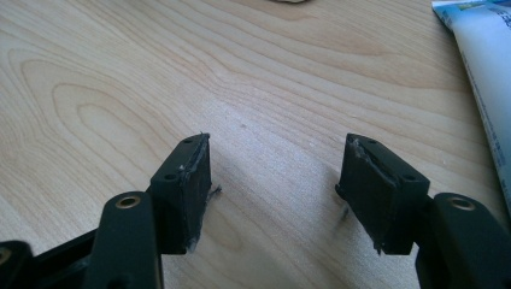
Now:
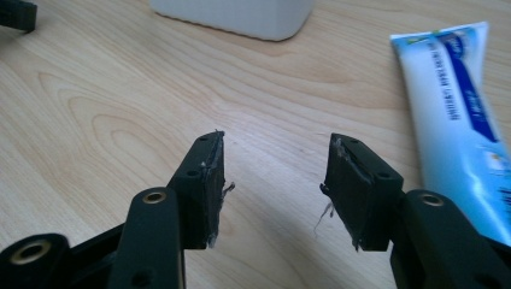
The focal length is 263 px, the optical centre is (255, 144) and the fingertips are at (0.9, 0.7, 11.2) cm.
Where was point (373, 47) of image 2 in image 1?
[411, 15]
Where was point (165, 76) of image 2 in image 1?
[153, 39]
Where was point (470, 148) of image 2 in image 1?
out of view
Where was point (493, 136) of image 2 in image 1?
out of view
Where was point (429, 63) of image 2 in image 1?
[501, 29]
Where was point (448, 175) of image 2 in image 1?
out of view
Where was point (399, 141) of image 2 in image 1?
[456, 130]
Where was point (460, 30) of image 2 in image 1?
out of view
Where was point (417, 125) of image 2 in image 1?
[483, 112]
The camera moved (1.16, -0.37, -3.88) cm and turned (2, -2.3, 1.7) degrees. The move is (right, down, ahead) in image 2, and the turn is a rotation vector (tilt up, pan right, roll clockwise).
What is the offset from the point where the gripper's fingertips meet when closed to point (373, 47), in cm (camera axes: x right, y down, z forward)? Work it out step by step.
In image 1: (411, 15)
Lens distortion: small
Without the rotation = (411, 15) rotated by (-2, 2.3, -1.7) degrees = (419, 18)
Shift in x = 419 − 373 = 46 px
Pixels from centre = 419 − 255 = 164 px
Depth = (focal length × move right − pixels from centre × move ahead) ÷ shift = (263 × 1.16 − 164 × (-3.88)) ÷ 46 = (305.08 − (-636.32)) ÷ 46 = 941.4 ÷ 46 = 20.5 cm
Right of the camera = (x − centre x) × depth ÷ focal length = (373 − 255) × 20.5 ÷ 263 = 9.2 cm
Down from the camera = (y − centre y) × depth ÷ focal length = (47 − 144) × 20.5 ÷ 263 = -7.6 cm
Offset = (right, down, depth) − fingertips = (9.2, -7.6, 20.5) − (0.9, 0.7, 11.2) = (8.3, -8.3, 9.3) cm
If I closed now, would that point be between the fingertips? no
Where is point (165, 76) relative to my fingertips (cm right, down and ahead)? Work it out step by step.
In image 1: (153, 39)
Lens distortion: small
Without the rotation = (153, 39) rotated by (-2, 2.3, -1.7) degrees = (163, 54)
Shift in y = 54 − 76 = -22 px
Pixels from centre = 54 − 144 = -90 px
Depth = (focal length × move down − pixels from centre × move ahead) ÷ shift = (263 × (-0.37) − (-90) × (-3.88)) ÷ (-22) = (-97.31 − 349.2) ÷ (-22) = -446.51 ÷ (-22) = 20.3 cm
Right of the camera = (x − centre x) × depth ÷ focal length = (165 − 255) × 20.3 ÷ 263 = -6.9 cm
Down from the camera = (y − centre y) × depth ÷ focal length = (76 − 144) × 20.3 ÷ 263 = -5.2 cm
Offset = (right, down, depth) − fingertips = (-6.9, -5.2, 20.3) − (0.9, 0.7, 11.2) = (-7.8, -5.9, 9.1) cm
If I closed now, would that point be between the fingertips? no
